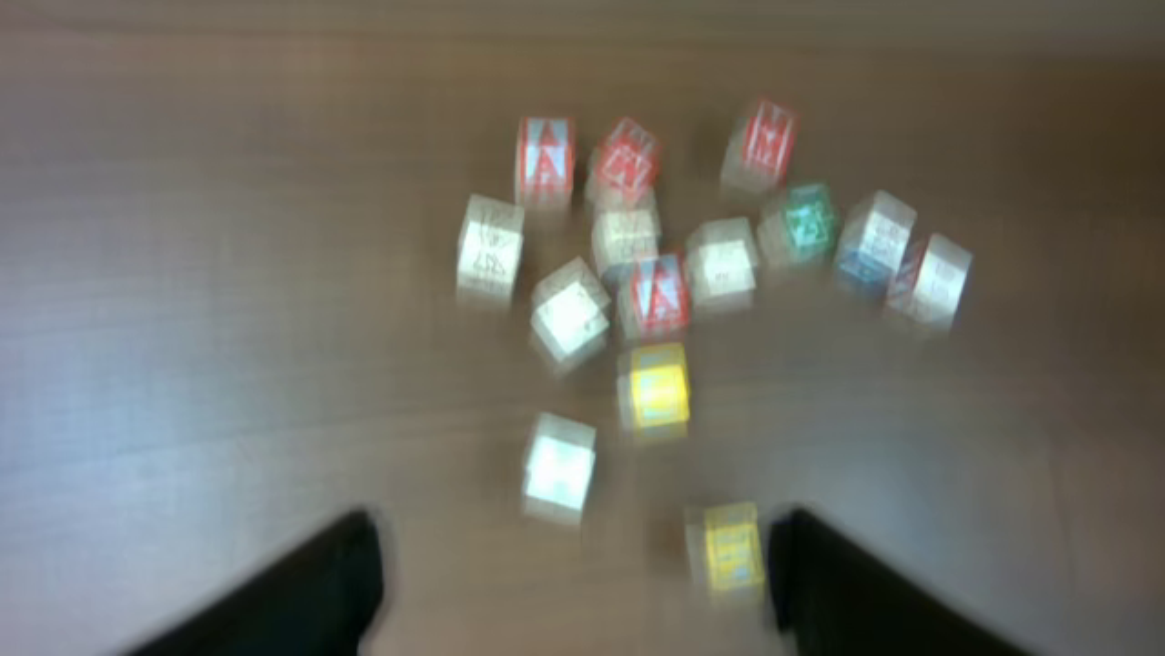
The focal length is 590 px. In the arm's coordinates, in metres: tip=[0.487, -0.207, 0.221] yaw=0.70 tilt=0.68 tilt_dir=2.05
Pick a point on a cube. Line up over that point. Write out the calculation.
Cube: at (559, 456)
Going straight down, the gripper lands at: (503, 478)
Error right in the image ≈ 0.026 m
Error up in the image ≈ 0.012 m
Image right, in the arm's axes = (cos(yaw), sin(yaw)) = (cos(0.70), sin(0.70)) = (0.765, 0.644)
Image up, in the arm's axes = (-sin(yaw), cos(yaw)) = (-0.644, 0.765)
Move = error right × image right + error up × image up = 0.026 × (0.765, 0.644) + 0.012 × (-0.644, 0.765) = (0.012, 0.026) m
Target = tip + move = (0.487, -0.207) + (0.012, 0.026) = (0.499, -0.181) m
Distance to move = √(0.012² + 0.026²) = 0.029 m
Already lined up (within 0.02 m)? 0.029 ≥ 0.02, so no
